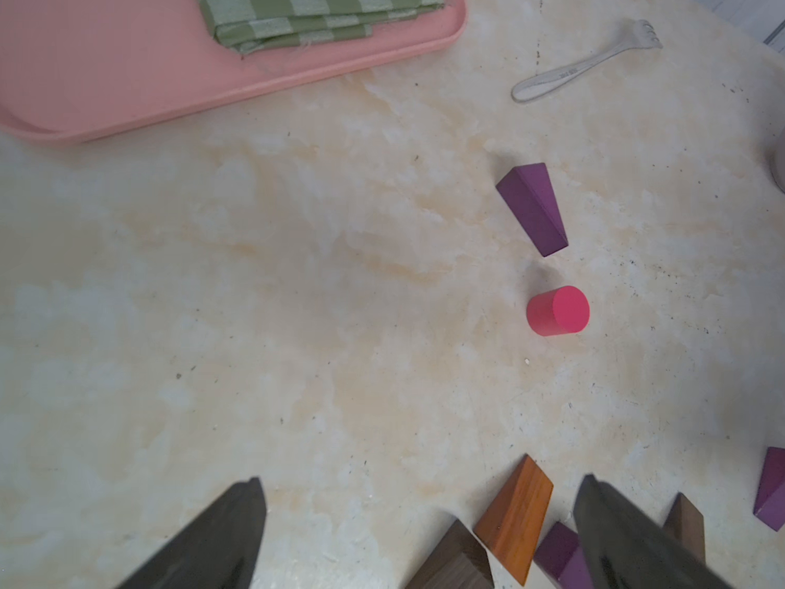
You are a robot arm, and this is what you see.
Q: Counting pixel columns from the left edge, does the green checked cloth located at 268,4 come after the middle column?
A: no
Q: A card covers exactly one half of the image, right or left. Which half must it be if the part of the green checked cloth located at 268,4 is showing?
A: right
